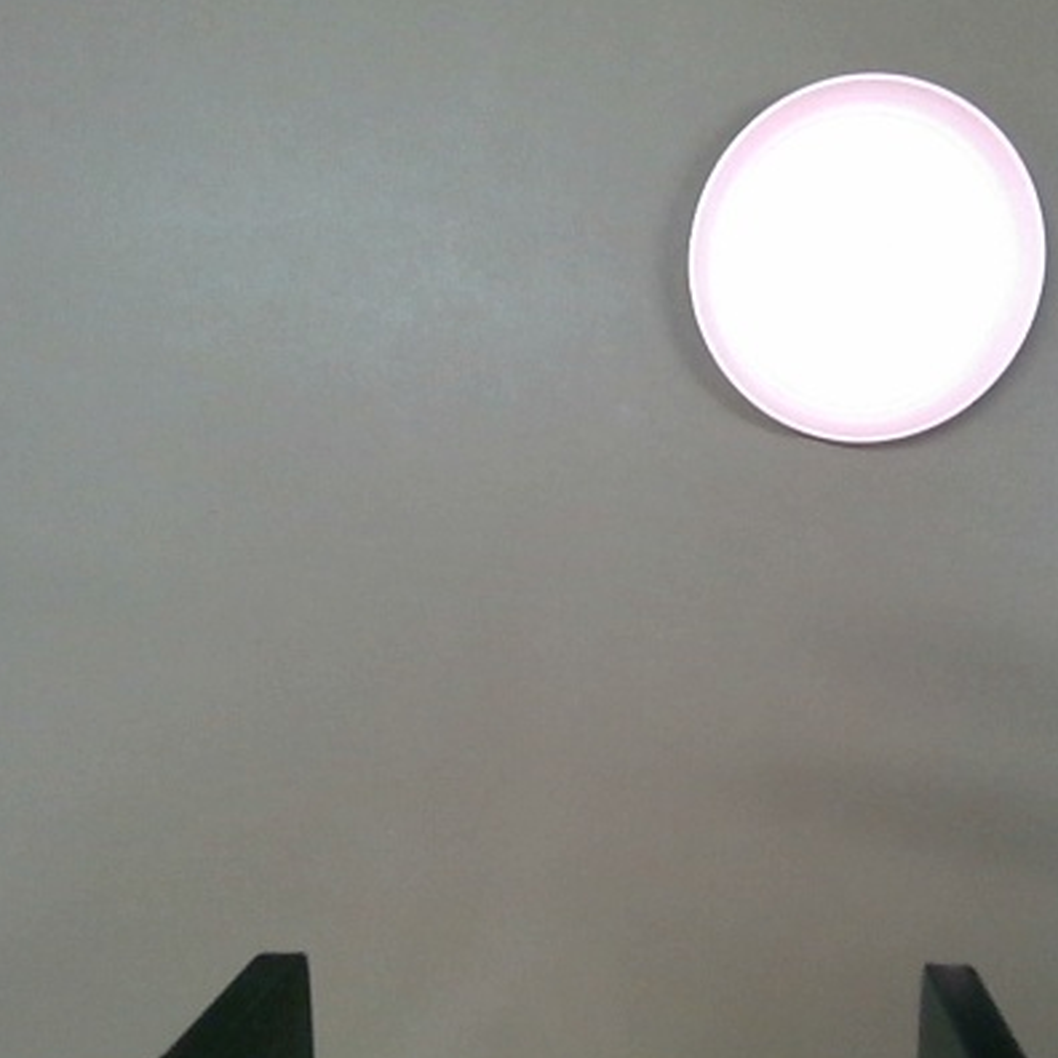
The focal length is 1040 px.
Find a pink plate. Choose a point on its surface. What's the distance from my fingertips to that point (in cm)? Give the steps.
Where the fingertips would meet: at (616, 1022), depth ≈ 16.4 cm
Pink plate: at (866, 255), depth ≈ 59.3 cm
Ahead = object depth - fingertip depth = 59.3 - 16.4 = 42.9 cm
Right of the fingertips ≈ 11.7 cm
Down from the fingertips ≈ -27.8 cm
Straight-line distance = sqrt(ahead^2 + right^2 + down^2) = sqrt(42.9^2 + 11.7^2 + (-27.8)^2) = 52.4 cm
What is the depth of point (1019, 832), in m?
0.661
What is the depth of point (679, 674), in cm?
65.0
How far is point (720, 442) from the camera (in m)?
0.622
